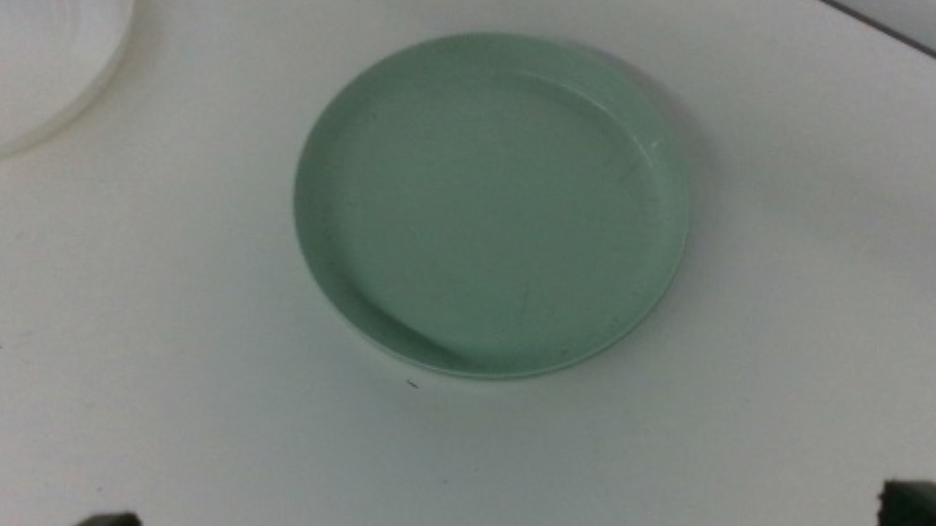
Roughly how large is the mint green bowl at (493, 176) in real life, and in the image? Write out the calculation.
Real size ~ 18.8 cm
Edge pixels: (296, 205), (689, 205)
Apparent size = 689 - 296 = 393 px
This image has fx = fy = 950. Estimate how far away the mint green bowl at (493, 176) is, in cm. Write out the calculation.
Distance from the camera = focal length * real size / apparent size = 950 * 18.8 / 393 = 45.4 cm
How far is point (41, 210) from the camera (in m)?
0.467
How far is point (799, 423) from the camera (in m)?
0.431
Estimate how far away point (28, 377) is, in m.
0.438
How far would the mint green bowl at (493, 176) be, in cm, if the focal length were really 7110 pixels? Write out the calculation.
Distance from the camera = focal length * real size / apparent size = 7110 * 18.8 / 393 = 340.1 cm
